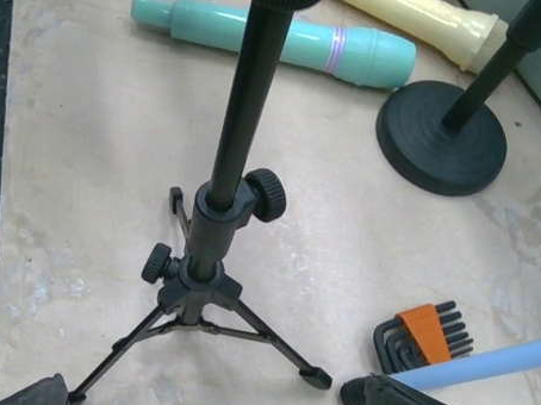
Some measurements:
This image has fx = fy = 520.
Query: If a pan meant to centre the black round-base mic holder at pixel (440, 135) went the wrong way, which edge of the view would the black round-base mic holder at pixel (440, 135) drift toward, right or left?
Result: right
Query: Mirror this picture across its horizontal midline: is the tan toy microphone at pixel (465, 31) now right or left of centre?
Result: right
